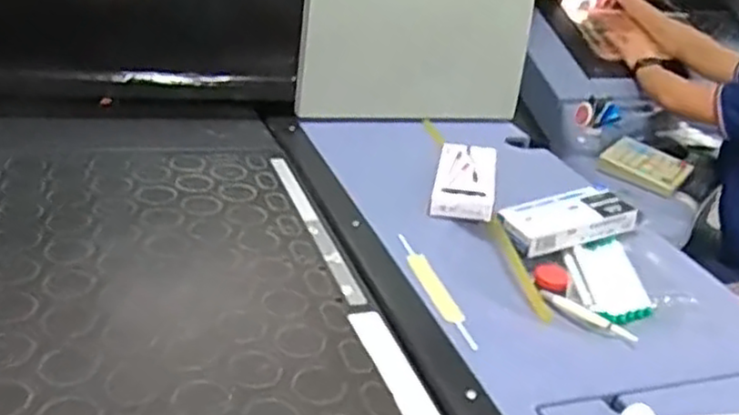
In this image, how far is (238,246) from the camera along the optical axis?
2.370ft

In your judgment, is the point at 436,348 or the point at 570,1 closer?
the point at 436,348

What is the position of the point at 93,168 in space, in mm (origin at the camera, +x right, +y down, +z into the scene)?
(-309, -43, 817)

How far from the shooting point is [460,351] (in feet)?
2.037

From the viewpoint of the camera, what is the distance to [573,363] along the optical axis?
2.078 feet

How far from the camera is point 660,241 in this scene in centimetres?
86.7

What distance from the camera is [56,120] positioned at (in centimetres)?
99.5

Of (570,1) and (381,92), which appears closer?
(381,92)

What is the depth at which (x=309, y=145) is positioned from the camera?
998 mm

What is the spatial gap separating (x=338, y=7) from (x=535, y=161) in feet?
1.180

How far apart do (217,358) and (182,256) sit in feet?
0.530

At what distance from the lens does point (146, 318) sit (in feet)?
1.972

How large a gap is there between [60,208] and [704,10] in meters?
1.978

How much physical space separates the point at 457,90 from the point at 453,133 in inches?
3.16

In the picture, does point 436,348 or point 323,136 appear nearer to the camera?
point 436,348

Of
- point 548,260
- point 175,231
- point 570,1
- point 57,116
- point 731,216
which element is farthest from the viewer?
point 570,1

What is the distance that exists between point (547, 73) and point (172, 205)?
3.738 ft

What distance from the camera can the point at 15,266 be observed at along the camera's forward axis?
2.084ft

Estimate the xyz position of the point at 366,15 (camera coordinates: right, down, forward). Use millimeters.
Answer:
(-5, -279, 1061)

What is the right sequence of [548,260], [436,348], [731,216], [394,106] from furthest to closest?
[731,216]
[394,106]
[548,260]
[436,348]

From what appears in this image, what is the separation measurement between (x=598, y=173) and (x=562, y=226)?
83.4 cm

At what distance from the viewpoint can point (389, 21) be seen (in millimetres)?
1077

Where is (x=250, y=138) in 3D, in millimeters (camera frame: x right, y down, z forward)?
(-161, -93, 990)
